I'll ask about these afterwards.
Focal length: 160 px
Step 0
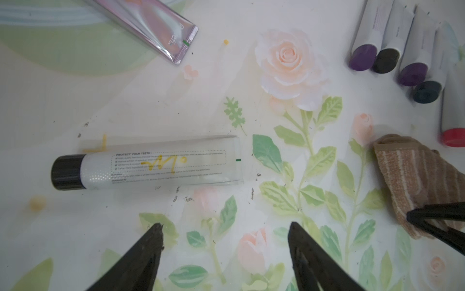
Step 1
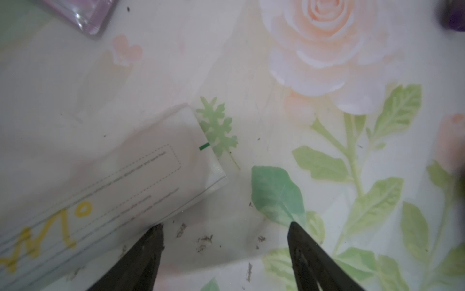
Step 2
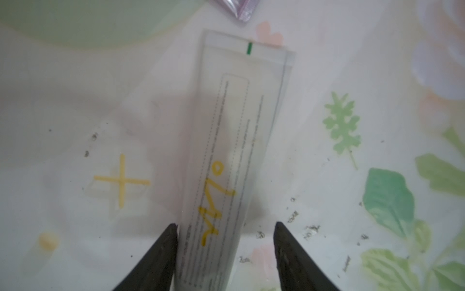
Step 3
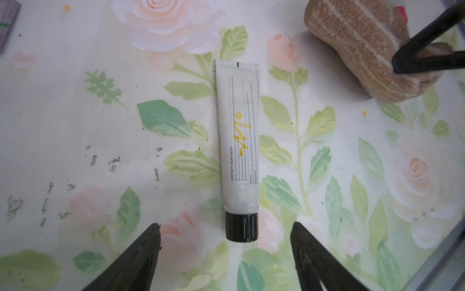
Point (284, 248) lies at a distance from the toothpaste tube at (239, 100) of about 5.4 inches.
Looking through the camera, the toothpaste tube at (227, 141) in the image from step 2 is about 3.6 inches away.
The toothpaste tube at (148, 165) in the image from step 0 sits 5.7 inches from the camera.
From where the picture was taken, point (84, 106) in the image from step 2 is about 3.7 inches away.
